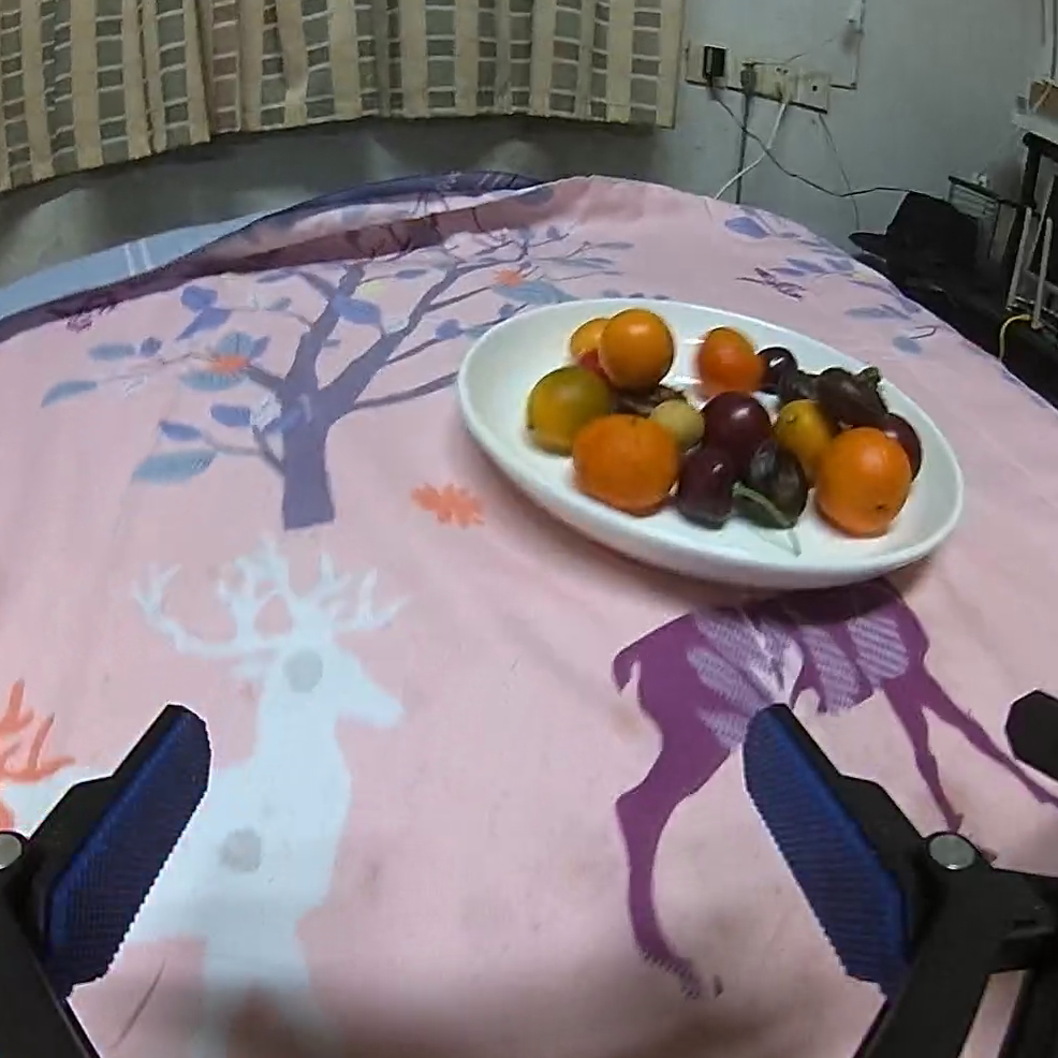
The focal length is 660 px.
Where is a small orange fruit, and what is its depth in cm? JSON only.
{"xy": [623, 456], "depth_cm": 25.5}
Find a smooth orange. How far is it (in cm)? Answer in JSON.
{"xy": [635, 344], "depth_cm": 30.1}
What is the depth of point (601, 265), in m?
0.56
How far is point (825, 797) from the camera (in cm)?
7.8
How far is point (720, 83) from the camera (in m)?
0.97
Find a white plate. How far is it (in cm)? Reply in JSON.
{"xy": [504, 364], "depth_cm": 34.1}
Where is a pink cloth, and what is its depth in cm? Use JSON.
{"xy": [385, 954], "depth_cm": 14.2}
